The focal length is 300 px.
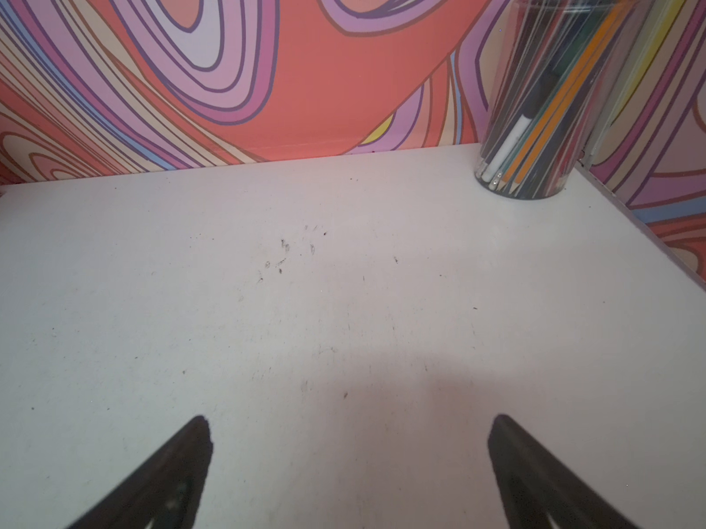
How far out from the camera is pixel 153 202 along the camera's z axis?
338 mm

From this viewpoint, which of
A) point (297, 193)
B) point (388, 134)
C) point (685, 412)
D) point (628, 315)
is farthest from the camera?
point (388, 134)

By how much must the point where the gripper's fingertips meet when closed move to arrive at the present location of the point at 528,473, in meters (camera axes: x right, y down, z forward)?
(0.045, 0.000, -0.019)

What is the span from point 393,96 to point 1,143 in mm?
538

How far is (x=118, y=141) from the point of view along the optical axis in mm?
402

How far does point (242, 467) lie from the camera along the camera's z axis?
0.154 meters

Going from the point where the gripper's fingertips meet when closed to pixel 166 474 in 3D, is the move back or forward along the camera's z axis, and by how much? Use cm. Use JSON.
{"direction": "back", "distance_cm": 2.4}

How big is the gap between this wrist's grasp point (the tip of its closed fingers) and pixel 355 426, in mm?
76

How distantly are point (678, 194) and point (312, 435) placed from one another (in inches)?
15.37

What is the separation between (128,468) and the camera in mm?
157

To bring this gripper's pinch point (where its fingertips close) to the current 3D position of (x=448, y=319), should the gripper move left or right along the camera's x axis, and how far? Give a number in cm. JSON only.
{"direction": "right", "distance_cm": 6.6}

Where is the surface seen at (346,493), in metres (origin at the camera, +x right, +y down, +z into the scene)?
(-0.003, 0.104, 0.144)

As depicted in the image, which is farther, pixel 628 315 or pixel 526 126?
pixel 526 126

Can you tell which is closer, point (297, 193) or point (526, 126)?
point (526, 126)

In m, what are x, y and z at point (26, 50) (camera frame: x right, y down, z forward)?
(-0.377, -0.231, 0.339)

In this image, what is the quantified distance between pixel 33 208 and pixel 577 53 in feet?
1.844

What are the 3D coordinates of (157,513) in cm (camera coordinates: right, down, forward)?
(-4.6, 5.5, 7.0)

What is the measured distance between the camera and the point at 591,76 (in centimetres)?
22.3

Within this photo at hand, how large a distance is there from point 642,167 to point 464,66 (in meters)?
0.217

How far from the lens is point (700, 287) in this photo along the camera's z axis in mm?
215

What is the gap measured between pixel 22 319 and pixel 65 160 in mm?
297

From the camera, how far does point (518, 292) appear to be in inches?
8.66

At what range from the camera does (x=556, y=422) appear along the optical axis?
0.524 ft

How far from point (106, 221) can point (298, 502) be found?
0.335 meters

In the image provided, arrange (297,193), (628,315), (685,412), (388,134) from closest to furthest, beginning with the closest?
(685,412)
(628,315)
(297,193)
(388,134)

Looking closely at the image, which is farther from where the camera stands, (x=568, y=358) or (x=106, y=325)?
(x=106, y=325)

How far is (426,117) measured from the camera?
378mm
